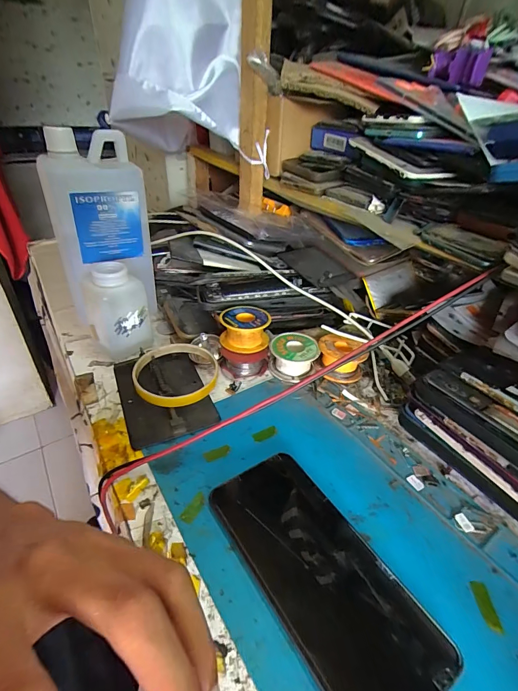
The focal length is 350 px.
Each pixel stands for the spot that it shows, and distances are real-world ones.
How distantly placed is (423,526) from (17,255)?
4.614 ft

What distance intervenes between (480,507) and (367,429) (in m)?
0.10

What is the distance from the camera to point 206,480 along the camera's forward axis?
0.27 m

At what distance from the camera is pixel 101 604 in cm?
11.2

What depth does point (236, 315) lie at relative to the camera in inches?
14.88

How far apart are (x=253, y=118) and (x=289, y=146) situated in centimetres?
5.7

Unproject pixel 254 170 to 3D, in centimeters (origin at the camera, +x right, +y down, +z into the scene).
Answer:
(-0.6, -23.8, 47.6)

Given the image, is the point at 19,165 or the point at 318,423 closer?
the point at 318,423

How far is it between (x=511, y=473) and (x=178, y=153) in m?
0.77

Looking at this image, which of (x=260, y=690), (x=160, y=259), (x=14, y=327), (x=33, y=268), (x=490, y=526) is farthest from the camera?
(x=14, y=327)

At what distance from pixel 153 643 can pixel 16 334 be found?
60.19 inches

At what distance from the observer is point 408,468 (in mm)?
294

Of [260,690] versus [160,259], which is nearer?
[260,690]

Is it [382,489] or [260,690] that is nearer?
[260,690]

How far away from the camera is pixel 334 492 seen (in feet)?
0.89

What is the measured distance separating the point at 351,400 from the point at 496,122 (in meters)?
0.27

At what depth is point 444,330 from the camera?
1.175 feet

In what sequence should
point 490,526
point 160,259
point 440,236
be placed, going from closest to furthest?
point 490,526, point 440,236, point 160,259

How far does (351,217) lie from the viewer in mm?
399

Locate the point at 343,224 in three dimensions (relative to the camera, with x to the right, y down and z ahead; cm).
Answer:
(10.2, -14.6, 42.2)

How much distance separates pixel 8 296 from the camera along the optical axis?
1.28 metres

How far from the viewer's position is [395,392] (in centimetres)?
36.9

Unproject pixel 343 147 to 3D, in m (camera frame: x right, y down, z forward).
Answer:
(0.106, -0.248, 0.439)
